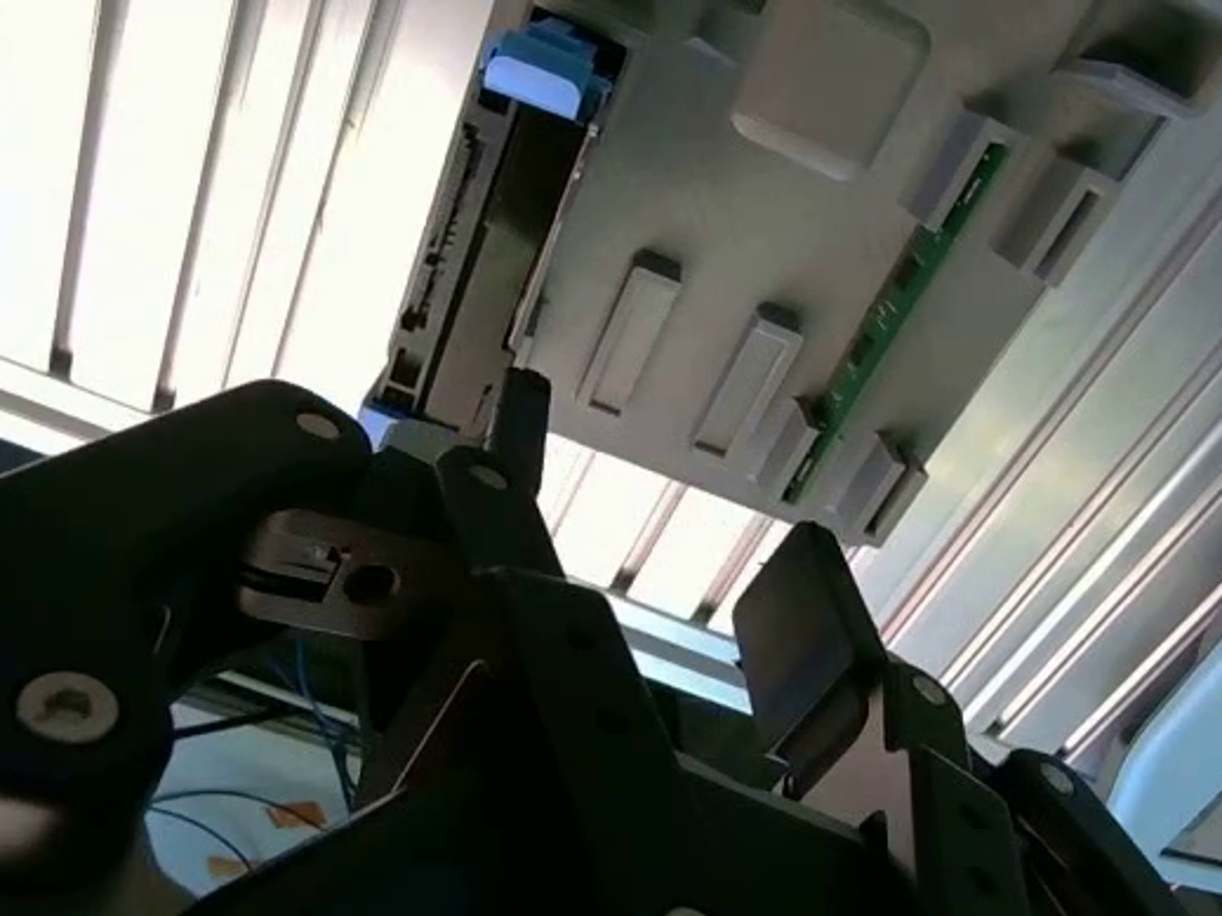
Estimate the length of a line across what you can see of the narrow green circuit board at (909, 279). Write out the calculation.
True size ≈ 11.7 cm
Opposite edges: (798, 465), (991, 144)
Size in the image = √((991 − 798)² + (465 − 144)²) = 375 px
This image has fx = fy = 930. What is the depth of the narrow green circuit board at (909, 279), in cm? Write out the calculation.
Depth = focal length × true size / size in the image = 930 × 11.7 / 375 = 29.0 cm
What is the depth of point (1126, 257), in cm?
32.5
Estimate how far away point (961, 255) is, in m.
0.319
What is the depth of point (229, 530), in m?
0.092
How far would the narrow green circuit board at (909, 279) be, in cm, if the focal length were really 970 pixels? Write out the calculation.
Depth = focal length × true size / size in the image = 970 × 11.7 / 375 = 30.3 cm
